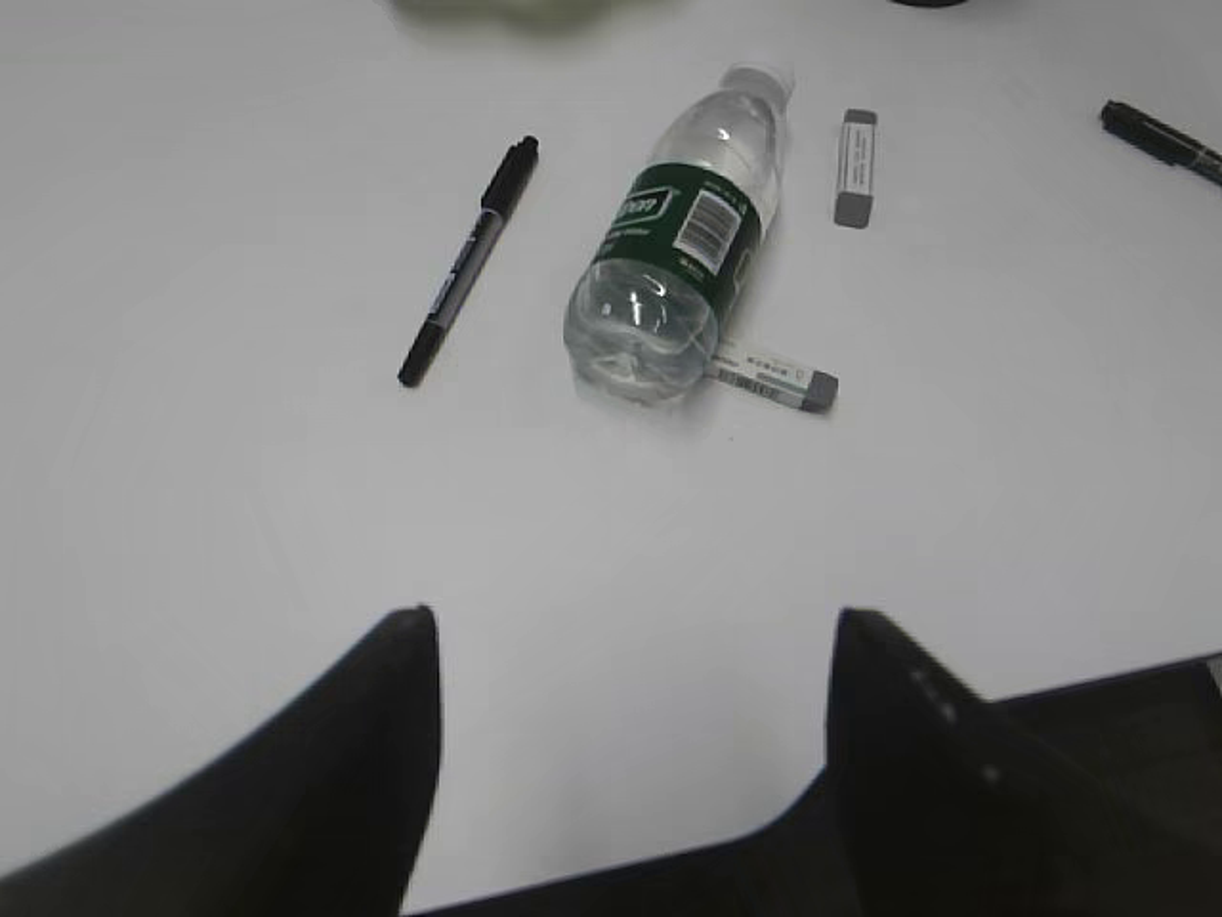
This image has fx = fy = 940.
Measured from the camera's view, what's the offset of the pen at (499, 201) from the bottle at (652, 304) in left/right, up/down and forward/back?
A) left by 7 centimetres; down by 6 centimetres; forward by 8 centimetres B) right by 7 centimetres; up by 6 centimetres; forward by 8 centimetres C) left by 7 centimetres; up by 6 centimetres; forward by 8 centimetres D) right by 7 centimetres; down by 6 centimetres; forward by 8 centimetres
C
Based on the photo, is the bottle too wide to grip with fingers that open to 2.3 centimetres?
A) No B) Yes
B
